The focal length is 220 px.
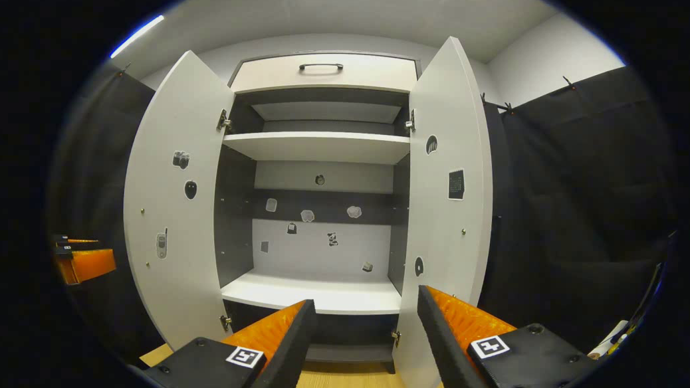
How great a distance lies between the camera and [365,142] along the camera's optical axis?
298 mm

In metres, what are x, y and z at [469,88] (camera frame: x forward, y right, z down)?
(0.127, 0.095, -0.097)

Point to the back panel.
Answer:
(319, 243)

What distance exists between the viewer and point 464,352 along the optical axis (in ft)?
0.17

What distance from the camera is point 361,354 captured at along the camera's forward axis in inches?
11.18

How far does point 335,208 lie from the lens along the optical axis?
44.8cm

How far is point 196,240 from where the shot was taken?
234 mm

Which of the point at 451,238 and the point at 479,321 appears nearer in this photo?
the point at 479,321

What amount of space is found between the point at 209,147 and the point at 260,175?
0.607 ft

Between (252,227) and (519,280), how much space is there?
749mm

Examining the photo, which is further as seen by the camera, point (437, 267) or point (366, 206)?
point (366, 206)

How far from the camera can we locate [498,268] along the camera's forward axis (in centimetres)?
46.1

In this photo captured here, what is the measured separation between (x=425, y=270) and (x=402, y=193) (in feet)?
0.60

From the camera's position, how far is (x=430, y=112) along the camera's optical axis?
0.21m

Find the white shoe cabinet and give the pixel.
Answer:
[322,147]

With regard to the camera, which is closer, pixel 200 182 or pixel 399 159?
pixel 200 182

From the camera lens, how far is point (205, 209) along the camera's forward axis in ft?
0.86

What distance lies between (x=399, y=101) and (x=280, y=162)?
0.28 metres

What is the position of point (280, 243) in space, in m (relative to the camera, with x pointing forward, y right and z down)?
(0.436, -0.143, 0.120)

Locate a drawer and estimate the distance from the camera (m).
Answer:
(322, 70), 0.280 m
